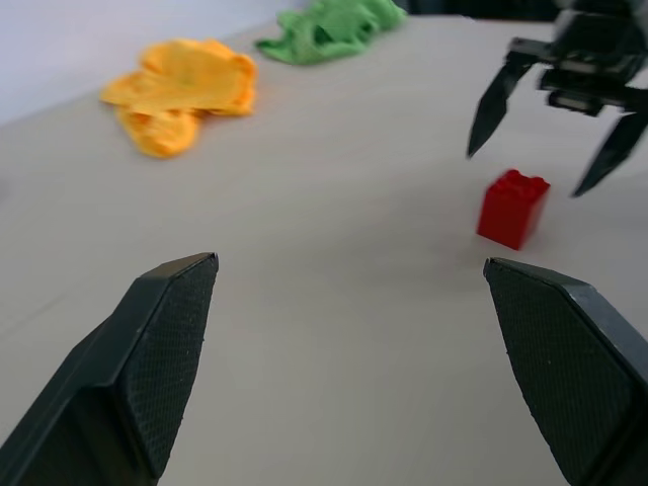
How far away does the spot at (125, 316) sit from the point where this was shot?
6.7 cm
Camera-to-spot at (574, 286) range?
7.5 cm
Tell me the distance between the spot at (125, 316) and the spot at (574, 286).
8.1 cm
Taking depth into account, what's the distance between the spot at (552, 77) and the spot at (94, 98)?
62.9 cm
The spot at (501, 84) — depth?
27.3 cm
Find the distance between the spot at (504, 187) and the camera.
24.8 cm
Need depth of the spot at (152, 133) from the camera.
43.0 cm
